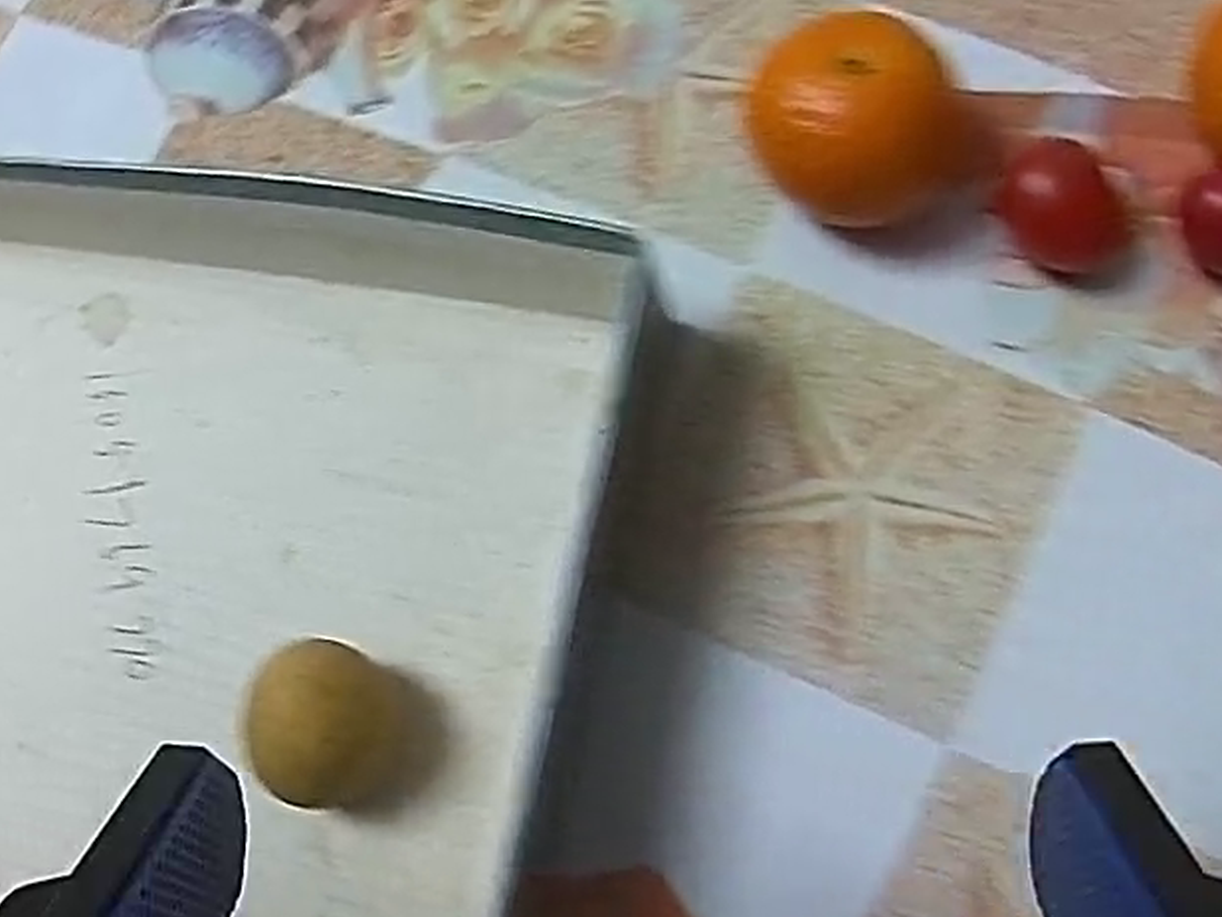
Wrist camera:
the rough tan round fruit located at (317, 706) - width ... 2.5 cm.
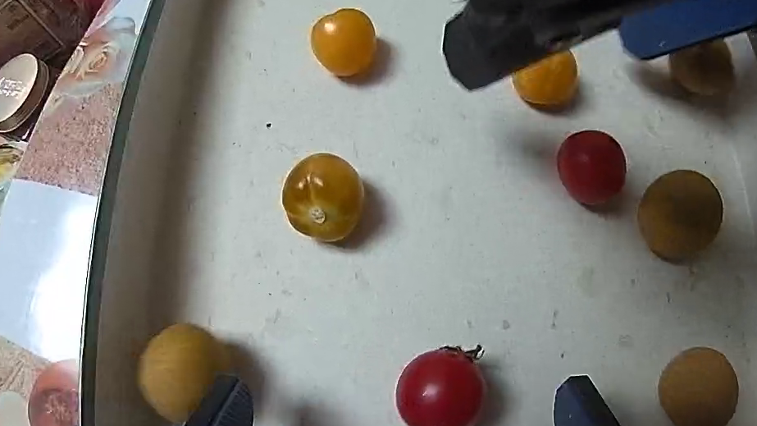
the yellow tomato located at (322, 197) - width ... 2.2 cm.
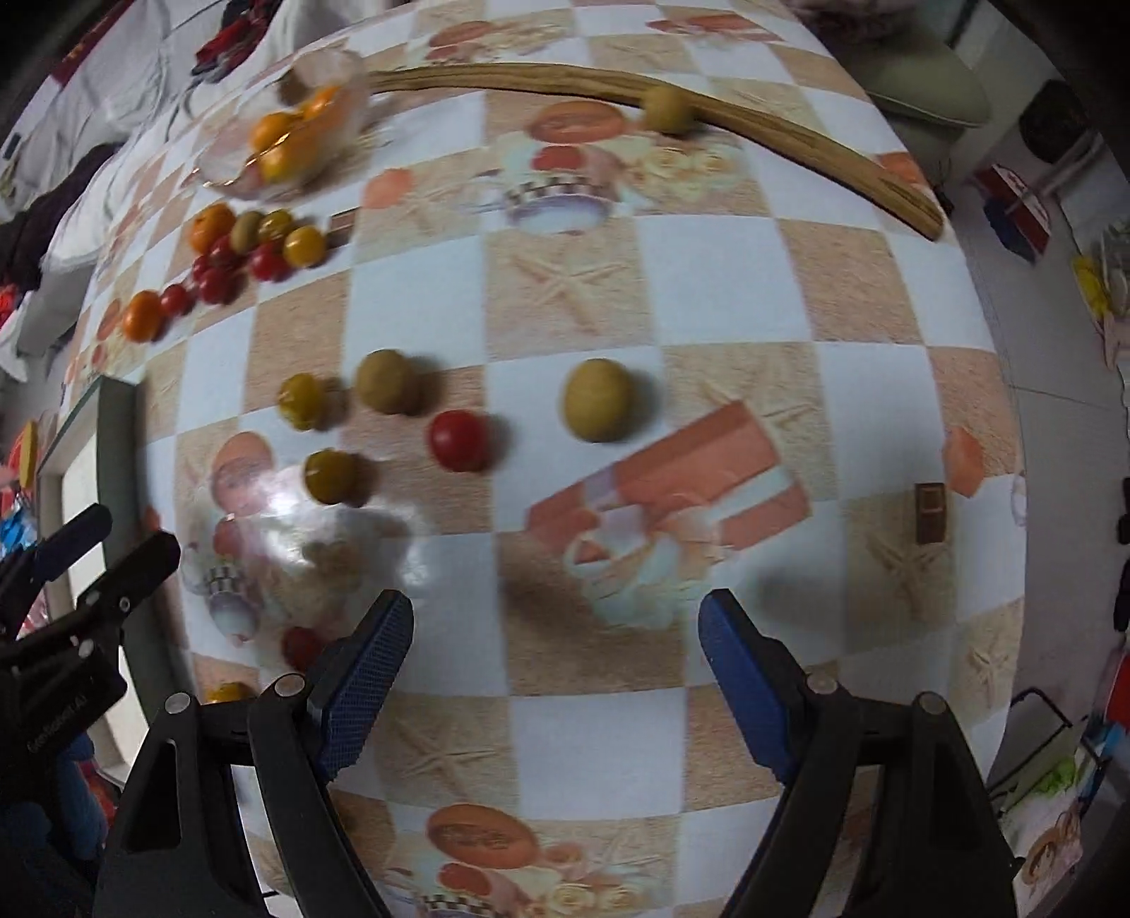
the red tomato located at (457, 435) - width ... 2.0 cm.
